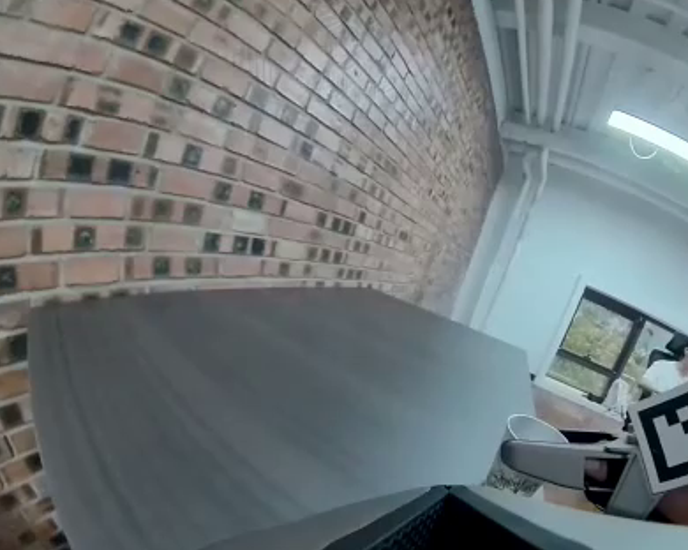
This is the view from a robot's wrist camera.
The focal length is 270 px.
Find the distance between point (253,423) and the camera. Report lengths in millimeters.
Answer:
approx. 265 millimetres
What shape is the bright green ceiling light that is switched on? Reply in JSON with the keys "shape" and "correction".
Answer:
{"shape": "long and straight", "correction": "The ceiling light is white, not green."}
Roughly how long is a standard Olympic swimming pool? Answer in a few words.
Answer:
About 50 metres
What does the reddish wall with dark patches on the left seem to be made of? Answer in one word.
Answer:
Brick
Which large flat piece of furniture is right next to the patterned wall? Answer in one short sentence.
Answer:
A grey table is next to the wall.
